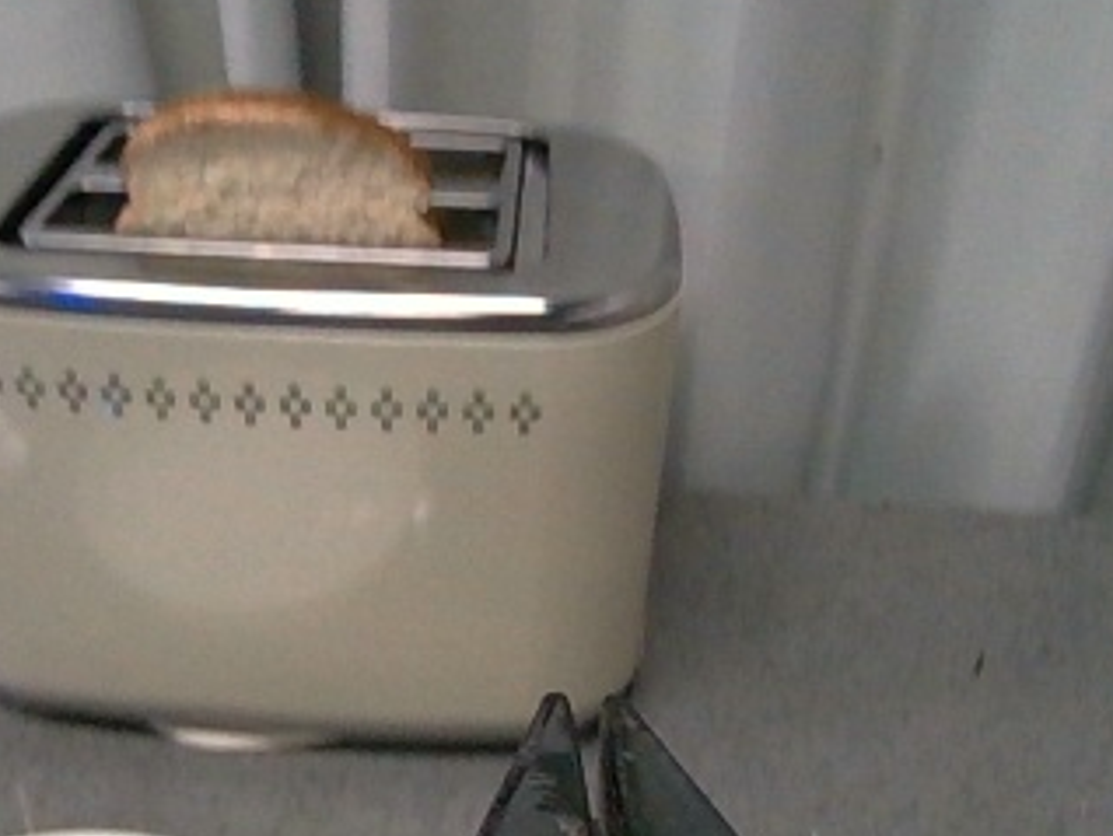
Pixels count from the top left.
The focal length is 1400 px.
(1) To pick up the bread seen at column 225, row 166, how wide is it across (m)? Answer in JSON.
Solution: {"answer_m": 0.043}
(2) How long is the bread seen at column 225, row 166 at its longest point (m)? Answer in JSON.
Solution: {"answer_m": 0.092}
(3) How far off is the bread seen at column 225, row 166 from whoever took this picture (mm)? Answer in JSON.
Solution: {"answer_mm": 409}
